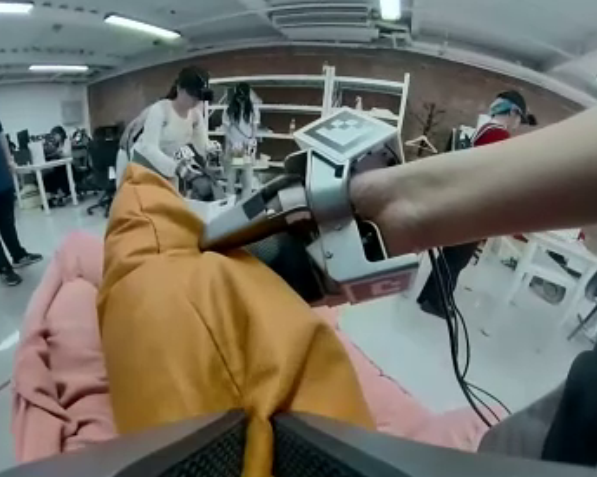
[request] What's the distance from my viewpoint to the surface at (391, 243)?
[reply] It's about 0.18 m away.
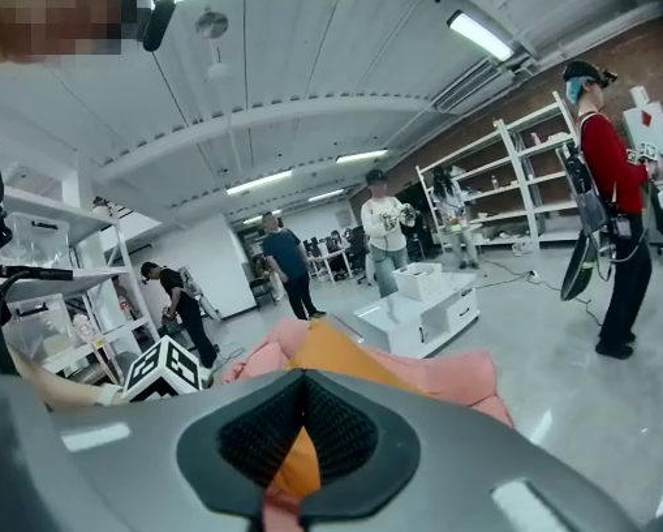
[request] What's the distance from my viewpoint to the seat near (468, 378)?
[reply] It's about 0.52 m away.
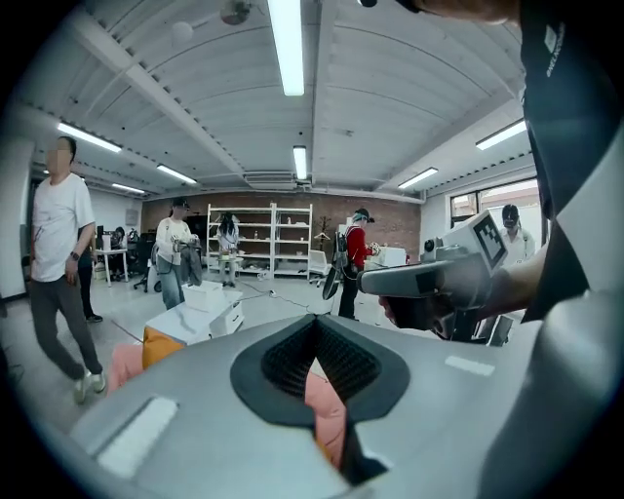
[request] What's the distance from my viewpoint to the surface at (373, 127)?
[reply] It's about 1.80 m away.
